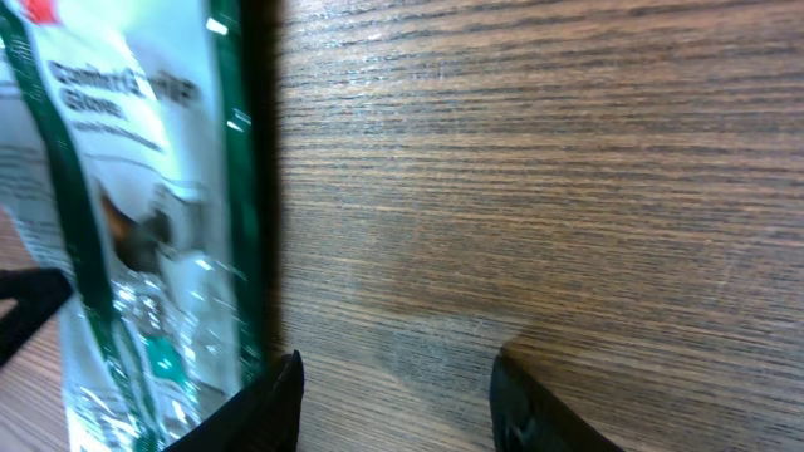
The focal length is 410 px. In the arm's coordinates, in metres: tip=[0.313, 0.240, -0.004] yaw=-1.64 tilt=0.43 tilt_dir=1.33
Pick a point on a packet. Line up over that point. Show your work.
Packet: pixel (127, 168)
Going straight down, the gripper lands at: (415, 346)
Offset right in the picture ≈ -0.085 m
Offset up in the picture ≈ 0.040 m
Picture right, in the arm's axes = (cos(yaw), sin(yaw)) = (cos(-1.64), sin(-1.64)) = (-0.069, -0.998)
Picture up, in the arm's axes = (-sin(yaw), cos(yaw)) = (0.998, -0.069)
Move = offset right * picture right + offset up * picture up = -0.085 * (-0.069, -0.998) + 0.040 * (0.998, -0.069) = (0.046, 0.082) m
Target = tip + move = (0.313, 0.240) + (0.046, 0.082) = (0.359, 0.322) m
Length of the move = sqrt(0.046^2 + 0.082^2) = 0.094 m
Lined up already (within 0.02 m)? 0.094 >= 0.02, so no
